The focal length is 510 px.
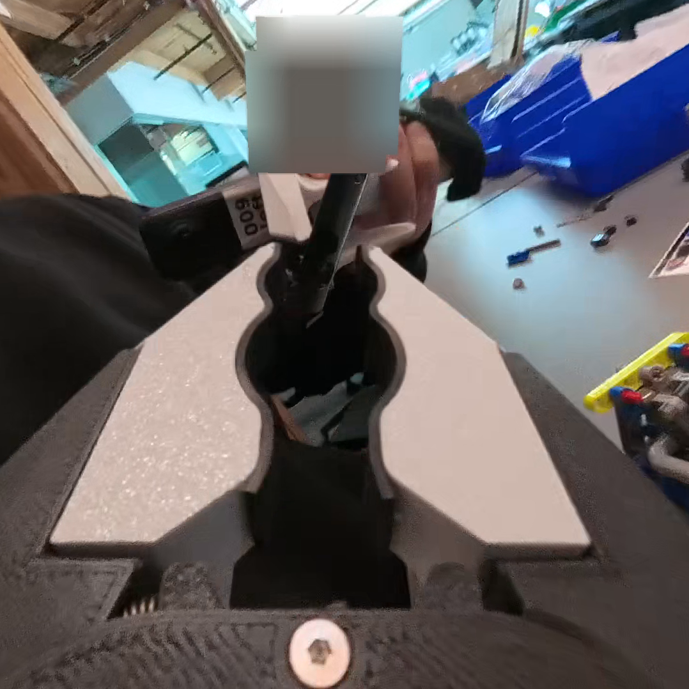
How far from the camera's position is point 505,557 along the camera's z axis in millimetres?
66

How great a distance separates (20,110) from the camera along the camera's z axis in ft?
2.517

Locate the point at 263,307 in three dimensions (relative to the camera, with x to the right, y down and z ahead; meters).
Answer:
(-0.017, -0.008, 0.104)

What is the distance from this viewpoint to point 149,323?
368 mm

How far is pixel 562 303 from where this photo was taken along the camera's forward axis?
44.1cm

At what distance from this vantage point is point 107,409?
0.081 m

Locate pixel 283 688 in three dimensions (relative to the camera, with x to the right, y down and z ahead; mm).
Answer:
(-6, 31, 51)

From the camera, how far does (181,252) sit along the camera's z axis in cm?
29.9

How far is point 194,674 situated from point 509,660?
3.0 cm

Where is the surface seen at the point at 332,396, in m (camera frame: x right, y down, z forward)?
(-0.015, 0.051, 0.554)

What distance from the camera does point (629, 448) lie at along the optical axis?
248 mm

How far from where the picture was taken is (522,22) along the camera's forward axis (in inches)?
48.08

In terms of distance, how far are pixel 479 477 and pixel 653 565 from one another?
0.021m

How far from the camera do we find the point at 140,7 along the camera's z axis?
4.554 m

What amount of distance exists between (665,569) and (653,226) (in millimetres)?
482

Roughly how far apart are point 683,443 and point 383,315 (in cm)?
18.1
